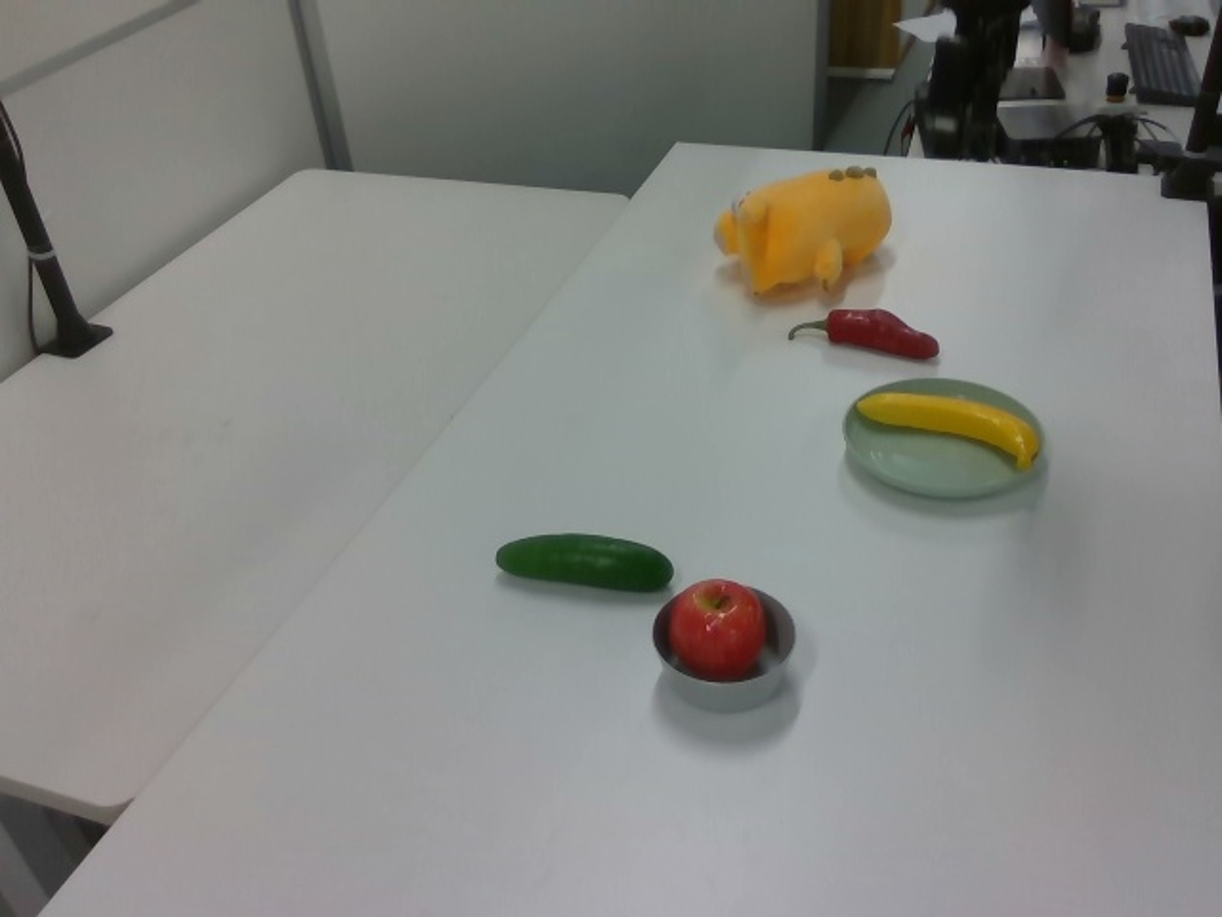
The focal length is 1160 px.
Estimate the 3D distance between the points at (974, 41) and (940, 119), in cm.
6.6
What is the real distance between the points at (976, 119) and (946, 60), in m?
0.140
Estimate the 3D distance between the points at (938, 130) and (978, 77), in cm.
5.2
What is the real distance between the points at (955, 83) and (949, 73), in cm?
0.9
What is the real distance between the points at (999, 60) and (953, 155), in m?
0.096
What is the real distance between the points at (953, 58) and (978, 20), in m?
0.040
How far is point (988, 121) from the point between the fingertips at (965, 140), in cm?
4.4
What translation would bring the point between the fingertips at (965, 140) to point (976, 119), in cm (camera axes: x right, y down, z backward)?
1.9, -2.7, -2.9
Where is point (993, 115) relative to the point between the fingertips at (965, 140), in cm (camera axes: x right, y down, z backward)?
3.2, -2.8, -1.8
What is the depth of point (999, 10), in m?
0.936
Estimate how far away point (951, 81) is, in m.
0.944
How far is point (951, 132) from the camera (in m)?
0.980
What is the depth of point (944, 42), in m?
0.937
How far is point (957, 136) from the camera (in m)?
0.987
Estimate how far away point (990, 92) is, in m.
1.045
